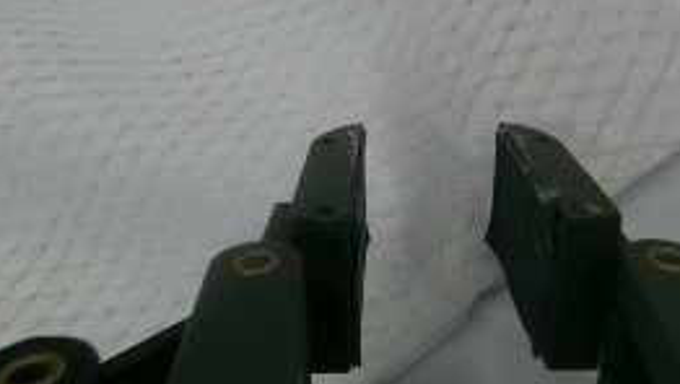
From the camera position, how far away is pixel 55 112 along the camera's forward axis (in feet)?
0.50

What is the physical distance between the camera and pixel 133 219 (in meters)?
0.13

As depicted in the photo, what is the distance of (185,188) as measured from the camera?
0.13 metres

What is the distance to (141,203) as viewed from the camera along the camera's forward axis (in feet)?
0.42

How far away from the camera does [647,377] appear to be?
0.203 feet

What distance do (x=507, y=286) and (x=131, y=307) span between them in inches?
2.93

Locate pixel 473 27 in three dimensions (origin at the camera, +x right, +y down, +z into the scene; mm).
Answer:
(32, -40, 132)

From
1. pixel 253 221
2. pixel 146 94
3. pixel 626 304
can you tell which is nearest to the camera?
pixel 626 304

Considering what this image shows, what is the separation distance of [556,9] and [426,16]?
0.105 feet

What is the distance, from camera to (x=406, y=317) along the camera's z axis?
0.10m

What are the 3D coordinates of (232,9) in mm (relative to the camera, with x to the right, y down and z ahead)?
(-29, -50, 153)

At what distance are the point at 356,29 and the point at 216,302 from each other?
8.9 centimetres

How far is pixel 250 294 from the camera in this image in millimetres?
67

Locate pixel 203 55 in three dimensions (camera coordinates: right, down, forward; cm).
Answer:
(-3.4, -3.5, 14.7)

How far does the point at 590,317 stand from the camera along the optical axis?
7.3 centimetres

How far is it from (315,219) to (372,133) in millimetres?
52

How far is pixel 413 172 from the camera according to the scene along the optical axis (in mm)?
111

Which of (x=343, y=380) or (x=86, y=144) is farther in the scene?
(x=86, y=144)

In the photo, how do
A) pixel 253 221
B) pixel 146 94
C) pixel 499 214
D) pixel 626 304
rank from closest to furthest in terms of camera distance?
pixel 626 304
pixel 499 214
pixel 253 221
pixel 146 94

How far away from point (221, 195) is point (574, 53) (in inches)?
3.39

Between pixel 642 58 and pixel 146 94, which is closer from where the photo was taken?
pixel 642 58

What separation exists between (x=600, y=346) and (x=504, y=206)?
2.6 cm

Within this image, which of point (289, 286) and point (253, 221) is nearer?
point (289, 286)
